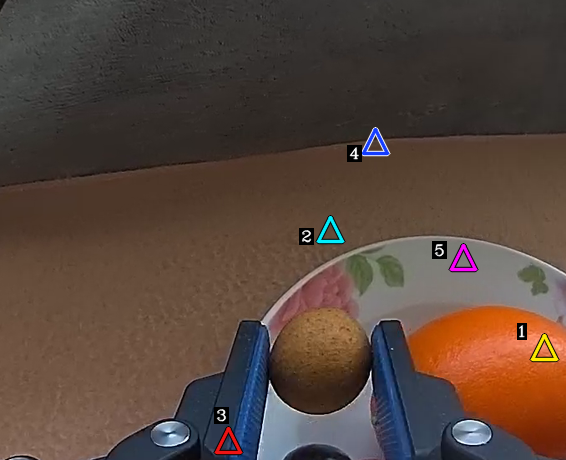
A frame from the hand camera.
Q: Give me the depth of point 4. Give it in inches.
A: I'd estimate 10.6 in.
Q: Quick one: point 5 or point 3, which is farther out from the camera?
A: Farther: point 5
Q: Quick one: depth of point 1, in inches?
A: About 5.4 in from the camera.
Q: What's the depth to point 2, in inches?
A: The depth is 9.3 in.
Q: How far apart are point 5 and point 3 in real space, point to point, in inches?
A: That's roughly 6.2 in.
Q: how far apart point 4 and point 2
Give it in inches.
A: Somewhere around 2.5 in.
